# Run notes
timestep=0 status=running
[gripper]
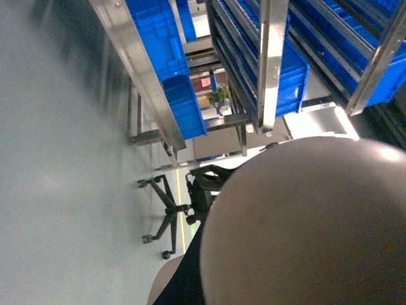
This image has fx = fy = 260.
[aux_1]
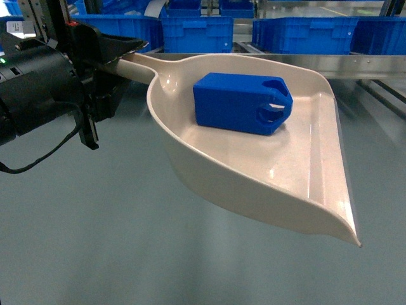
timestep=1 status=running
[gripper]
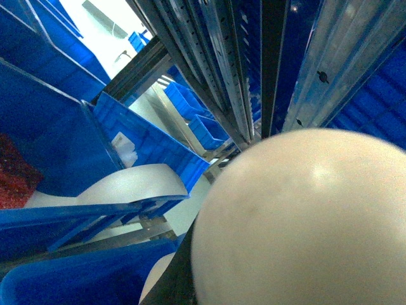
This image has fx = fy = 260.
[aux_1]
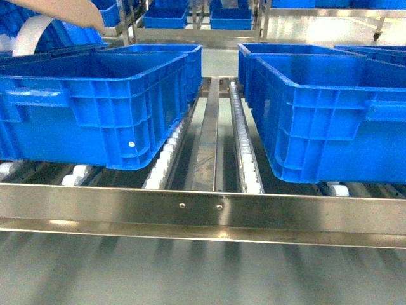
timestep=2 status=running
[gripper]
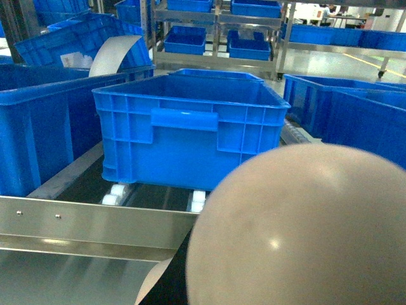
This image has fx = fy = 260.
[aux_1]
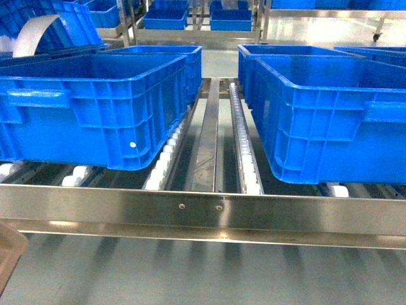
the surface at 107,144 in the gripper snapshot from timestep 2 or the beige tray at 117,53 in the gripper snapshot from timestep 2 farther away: the beige tray at 117,53 in the gripper snapshot from timestep 2
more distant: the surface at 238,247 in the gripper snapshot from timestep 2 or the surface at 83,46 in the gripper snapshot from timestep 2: the surface at 83,46 in the gripper snapshot from timestep 2
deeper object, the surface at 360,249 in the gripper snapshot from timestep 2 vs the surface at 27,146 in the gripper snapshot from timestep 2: the surface at 27,146 in the gripper snapshot from timestep 2
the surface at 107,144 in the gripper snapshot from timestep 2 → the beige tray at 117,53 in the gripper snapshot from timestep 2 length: 40.2 cm
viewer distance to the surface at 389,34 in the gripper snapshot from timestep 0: 111.3 cm
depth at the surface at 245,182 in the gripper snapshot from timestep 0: 10.1 cm
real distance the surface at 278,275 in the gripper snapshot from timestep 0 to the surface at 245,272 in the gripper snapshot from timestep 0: 1.2 cm
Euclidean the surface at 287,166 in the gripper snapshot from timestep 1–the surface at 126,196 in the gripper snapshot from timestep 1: 56.0 cm
